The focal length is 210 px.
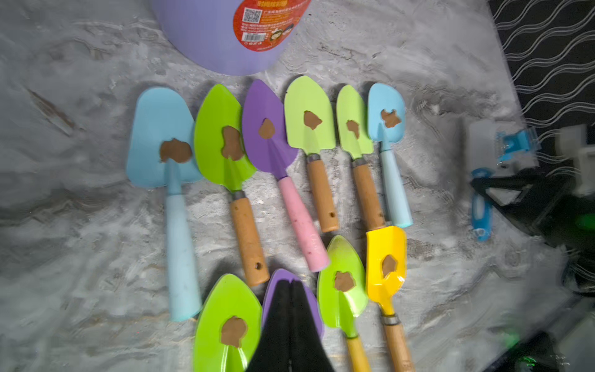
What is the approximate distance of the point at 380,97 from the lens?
321 mm

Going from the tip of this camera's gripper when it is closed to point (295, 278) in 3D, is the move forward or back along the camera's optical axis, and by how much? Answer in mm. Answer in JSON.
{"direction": "forward", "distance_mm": 135}

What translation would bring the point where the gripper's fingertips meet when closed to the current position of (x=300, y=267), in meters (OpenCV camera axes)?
(0.009, 0.052, 0.153)

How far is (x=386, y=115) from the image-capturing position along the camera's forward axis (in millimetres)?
328

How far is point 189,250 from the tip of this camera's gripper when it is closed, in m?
0.14

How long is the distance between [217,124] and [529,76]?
736 millimetres

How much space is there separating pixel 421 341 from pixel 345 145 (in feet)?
0.92

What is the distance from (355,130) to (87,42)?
1.048 feet

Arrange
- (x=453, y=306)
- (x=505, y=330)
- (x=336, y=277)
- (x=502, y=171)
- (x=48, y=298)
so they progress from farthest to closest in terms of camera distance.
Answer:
(x=502, y=171) → (x=505, y=330) → (x=453, y=306) → (x=336, y=277) → (x=48, y=298)

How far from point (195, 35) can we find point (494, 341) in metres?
0.58

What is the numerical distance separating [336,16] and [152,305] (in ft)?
1.40

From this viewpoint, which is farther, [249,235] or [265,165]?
[265,165]

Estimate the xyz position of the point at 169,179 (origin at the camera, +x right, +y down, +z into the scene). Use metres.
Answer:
(-0.124, 0.003, 0.210)

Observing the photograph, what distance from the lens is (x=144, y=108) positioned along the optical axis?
0.20 m

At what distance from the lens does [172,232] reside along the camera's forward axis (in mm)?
194

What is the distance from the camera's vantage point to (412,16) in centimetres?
40.3

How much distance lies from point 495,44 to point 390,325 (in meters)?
0.65

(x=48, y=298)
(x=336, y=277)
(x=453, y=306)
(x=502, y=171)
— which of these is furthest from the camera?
(x=502, y=171)

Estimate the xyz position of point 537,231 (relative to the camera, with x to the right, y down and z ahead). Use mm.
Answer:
(286, 61, 243)

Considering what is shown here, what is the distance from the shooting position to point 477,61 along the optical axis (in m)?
0.46

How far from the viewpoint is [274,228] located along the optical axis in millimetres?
245

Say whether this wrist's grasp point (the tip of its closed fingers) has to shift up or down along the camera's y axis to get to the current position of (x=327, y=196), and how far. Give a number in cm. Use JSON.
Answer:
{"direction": "up", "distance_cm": 2.8}

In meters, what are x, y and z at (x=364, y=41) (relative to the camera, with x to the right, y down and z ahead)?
(0.119, -0.210, 0.346)

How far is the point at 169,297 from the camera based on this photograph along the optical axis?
181 millimetres

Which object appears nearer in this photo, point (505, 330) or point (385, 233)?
point (385, 233)

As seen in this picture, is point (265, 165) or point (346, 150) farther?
point (346, 150)

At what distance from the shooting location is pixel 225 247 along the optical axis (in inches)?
8.88
